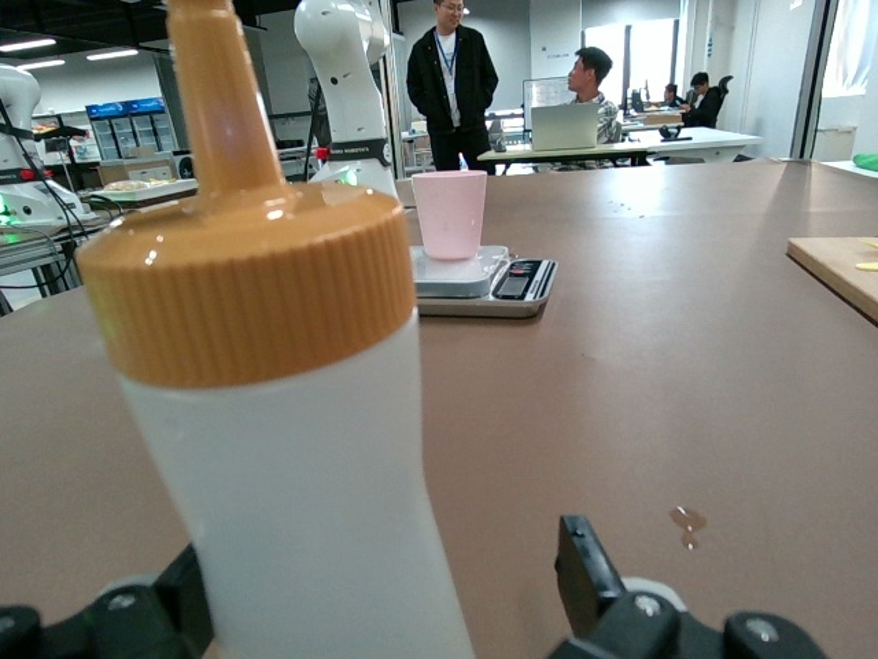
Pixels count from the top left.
Between the small wet spill and the cup, the object the gripper's fingertips would have to travel farther to reach is the cup.
With respect to the bottle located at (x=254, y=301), the small wet spill is positioned to the right in the frame.
Against the cup, in depth from the camera, the bottle is closer.
Vertical direction of the cup from the bottle in the frame: up
